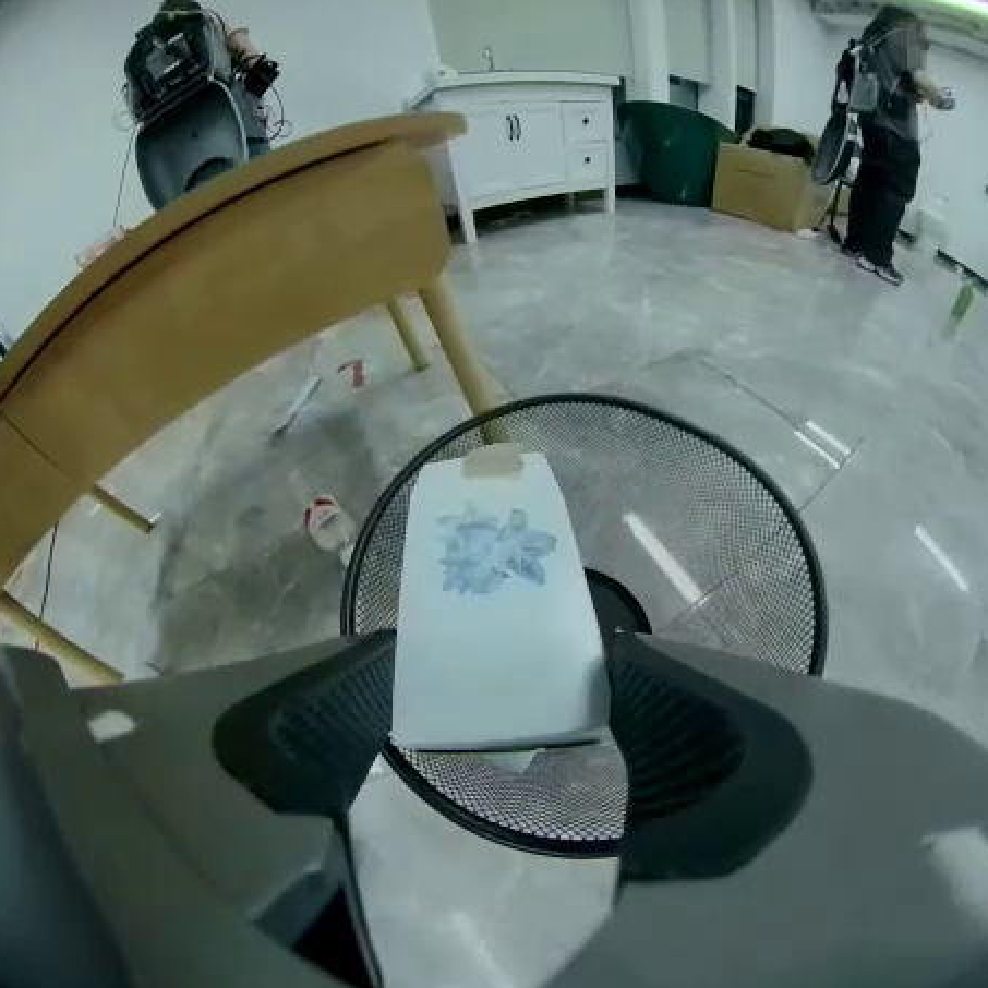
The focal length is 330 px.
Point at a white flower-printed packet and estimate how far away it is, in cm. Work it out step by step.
Location: (496, 585)
Edges: (400, 597), (589, 597)
Apparent size = 589 - 400 = 189 px
Physical size: about 6.1 cm
Depth = focal length * physical size / apparent size = 330 * 6.1 / 189 = 10.7 cm
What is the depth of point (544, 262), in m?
1.118
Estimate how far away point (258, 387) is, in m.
0.890
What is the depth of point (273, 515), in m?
0.549
